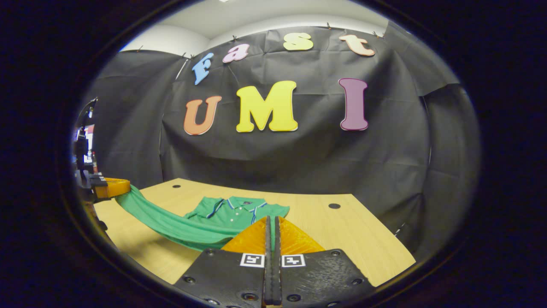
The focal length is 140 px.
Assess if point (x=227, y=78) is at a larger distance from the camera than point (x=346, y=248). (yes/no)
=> yes
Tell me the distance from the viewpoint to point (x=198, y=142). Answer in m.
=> approx. 0.789 m
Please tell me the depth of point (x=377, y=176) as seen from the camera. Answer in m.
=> approx. 0.574 m
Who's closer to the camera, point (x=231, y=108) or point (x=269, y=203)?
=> point (x=269, y=203)
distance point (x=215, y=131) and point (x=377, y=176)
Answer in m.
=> approx. 0.949 m
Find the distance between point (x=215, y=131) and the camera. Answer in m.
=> approx. 0.763 m
